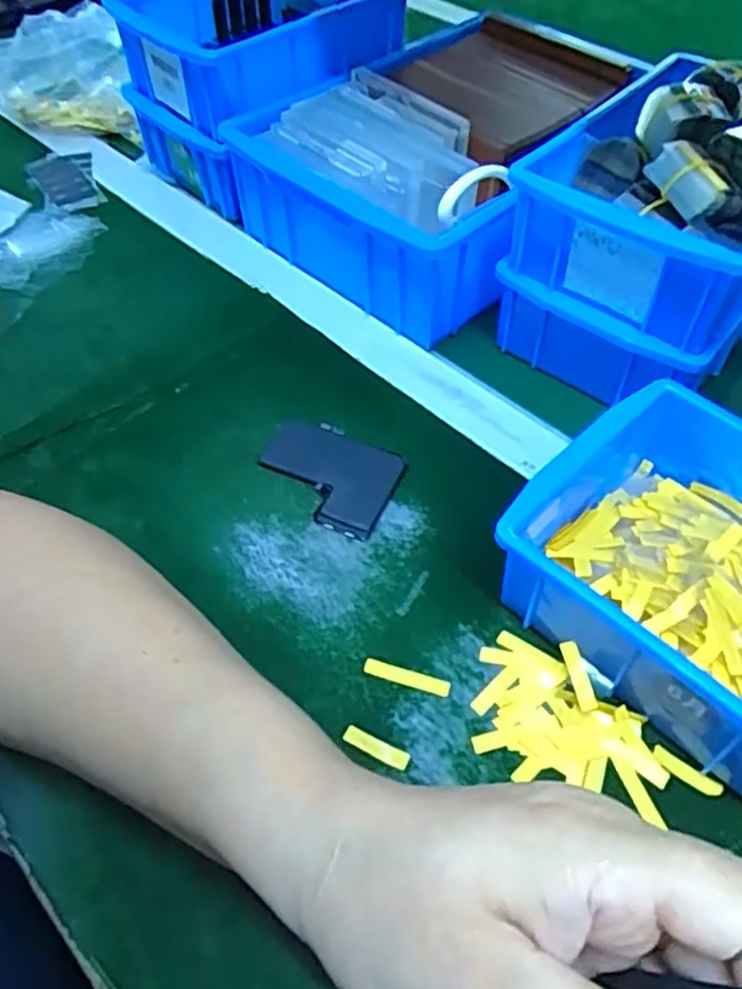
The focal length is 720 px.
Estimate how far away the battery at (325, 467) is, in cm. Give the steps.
Edge pixels: (262, 450), (388, 501)
Actual span ≈ 7.6 cm
Apparent span = √((388 − 262)² + (501 − 450)²) = 136 px
Depth = focal length × actual span ÷ apparent span = 720 × 7.6 ÷ 136 = 40.2 cm
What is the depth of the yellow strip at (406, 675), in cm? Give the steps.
Edge pixels: (363, 664), (450, 691)
Actual span ≈ 4.2 cm
Apparent span = √((450 − 363)² + (691 − 664)²) = 91 px
Depth = focal length × actual span ÷ apparent span = 720 × 4.2 ÷ 91 = 33.2 cm
